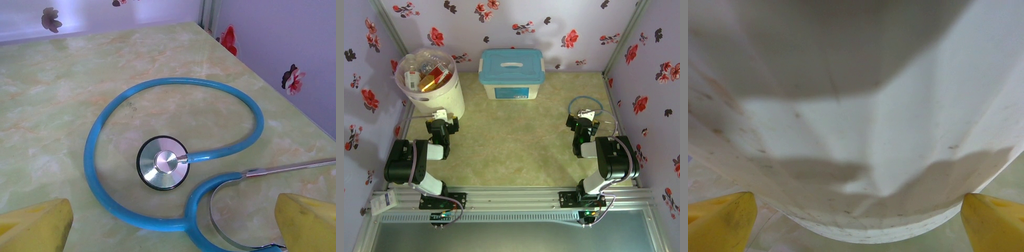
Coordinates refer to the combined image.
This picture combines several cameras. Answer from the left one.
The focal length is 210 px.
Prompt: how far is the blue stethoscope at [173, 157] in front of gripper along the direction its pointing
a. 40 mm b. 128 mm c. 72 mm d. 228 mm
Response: c. 72 mm

